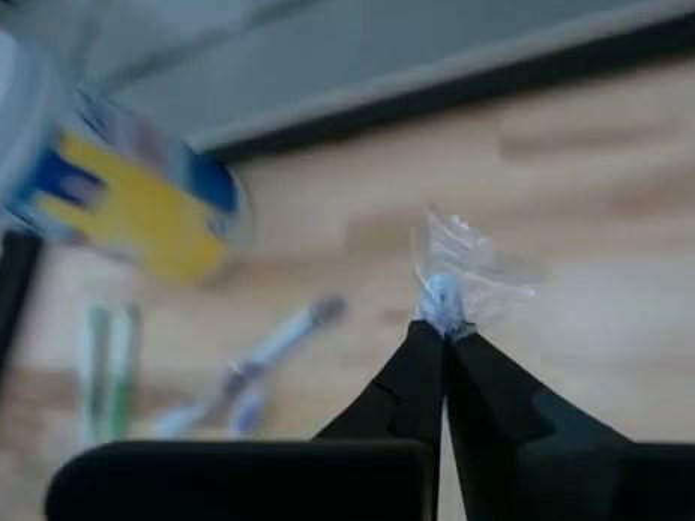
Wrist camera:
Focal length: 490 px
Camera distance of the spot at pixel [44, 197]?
30.8 centimetres
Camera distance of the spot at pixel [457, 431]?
9.0 centimetres
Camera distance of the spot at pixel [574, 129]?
28.7 centimetres
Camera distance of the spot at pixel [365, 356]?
31.8 centimetres
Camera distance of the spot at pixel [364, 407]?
6.8 centimetres
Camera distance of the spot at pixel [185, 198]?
36.8 centimetres
